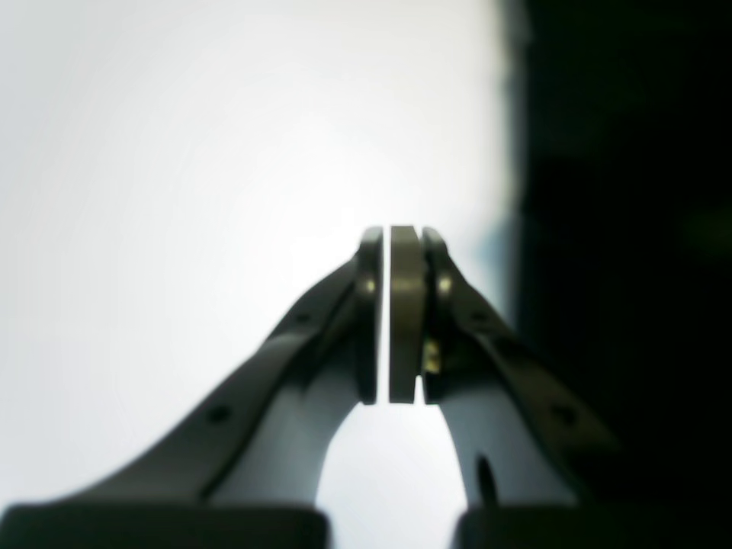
Input: What distance is the spot at 559,415 from the camera at? (Unit: metres) Roughly is fine. Tell me briefly.
Output: I'd say 0.06 meters.
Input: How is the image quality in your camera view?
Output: The view is blurry, with a very bright, washed-out area beside a very dark one.
Input: depth of the spot at 224,272
(Unit: metres) Roughly is fine. Tell me briefly.
Output: Approximately 0.23 meters.
Input: Check: the point near 680,229 nearer than 0.094 meters to camera?
Output: Nope.
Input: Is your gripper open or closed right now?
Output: Nearly closed, with a narrow gap
Input: Depth of the spot at 198,277 from the viewer? (Unit: metres) Roughly is fine. Tell me briefly.
Output: 0.24 meters, roughly.
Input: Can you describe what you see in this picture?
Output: I see my dark gripper reaching in from the bottom over a bright white area, with a very dark, indistinct region along the right side.
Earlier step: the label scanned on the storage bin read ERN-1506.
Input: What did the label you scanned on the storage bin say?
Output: The storage bin label read ERN-1506.
